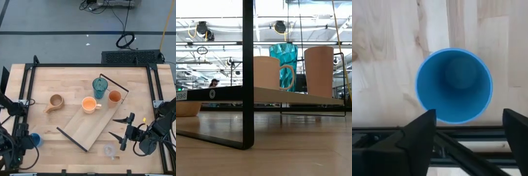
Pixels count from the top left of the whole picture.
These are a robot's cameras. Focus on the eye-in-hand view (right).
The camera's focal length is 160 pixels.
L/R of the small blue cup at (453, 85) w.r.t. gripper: left
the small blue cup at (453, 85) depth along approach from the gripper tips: 15.5 cm
